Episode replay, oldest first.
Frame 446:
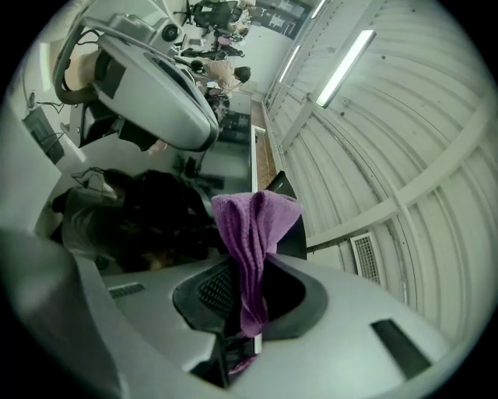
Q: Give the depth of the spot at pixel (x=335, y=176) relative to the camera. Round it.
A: 1.2 meters
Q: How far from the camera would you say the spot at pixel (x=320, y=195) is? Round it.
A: 1.4 meters
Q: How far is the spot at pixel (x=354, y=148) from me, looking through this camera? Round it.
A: 1.0 meters
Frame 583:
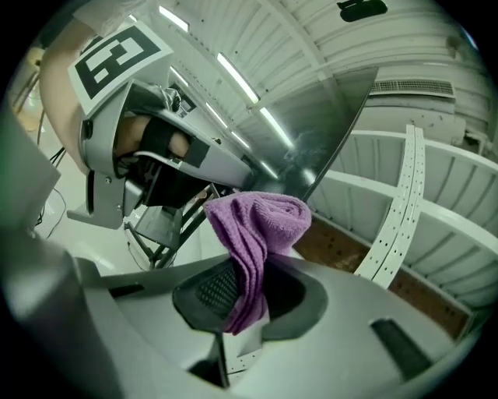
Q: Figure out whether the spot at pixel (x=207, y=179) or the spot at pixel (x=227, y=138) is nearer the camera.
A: The spot at pixel (x=207, y=179)
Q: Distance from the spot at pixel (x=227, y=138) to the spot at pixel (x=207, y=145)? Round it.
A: 6.1 meters
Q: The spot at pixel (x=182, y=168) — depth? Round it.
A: 0.1 meters
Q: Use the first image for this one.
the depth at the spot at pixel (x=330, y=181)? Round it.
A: 1.3 meters
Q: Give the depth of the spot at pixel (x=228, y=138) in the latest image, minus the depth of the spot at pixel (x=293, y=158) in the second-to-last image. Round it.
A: 3.2 meters
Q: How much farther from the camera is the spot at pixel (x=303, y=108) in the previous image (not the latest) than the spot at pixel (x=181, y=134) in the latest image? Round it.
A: 1.6 meters
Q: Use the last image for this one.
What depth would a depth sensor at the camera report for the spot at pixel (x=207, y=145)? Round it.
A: 0.1 meters
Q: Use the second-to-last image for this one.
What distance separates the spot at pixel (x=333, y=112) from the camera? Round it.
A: 1.2 meters
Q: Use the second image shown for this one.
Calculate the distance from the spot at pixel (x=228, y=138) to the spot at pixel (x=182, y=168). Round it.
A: 6.1 meters
